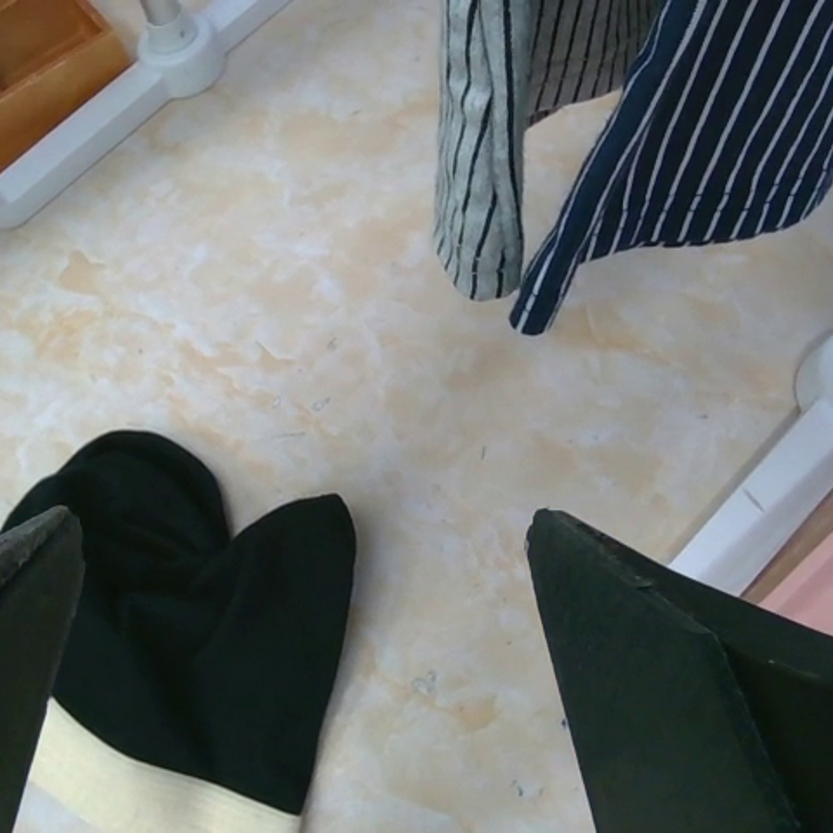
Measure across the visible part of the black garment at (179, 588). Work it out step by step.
Real size ≈ 13.6 cm
Edge pixels: (123, 754), (216, 481)
Size in the image = √((216 − 123)² + (754 − 481)²) = 288 px
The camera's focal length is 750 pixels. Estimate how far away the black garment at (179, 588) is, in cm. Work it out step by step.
Depth = focal length × real size / size in the image = 750 × 13.6 / 288 = 35.4 cm
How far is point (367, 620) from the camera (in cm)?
36.1
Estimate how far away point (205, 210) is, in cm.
48.6
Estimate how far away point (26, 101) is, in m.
0.501
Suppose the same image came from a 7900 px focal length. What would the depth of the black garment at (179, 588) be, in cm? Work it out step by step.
Depth = focal length × real size / size in the image = 7900 × 13.6 / 288 = 373.1 cm
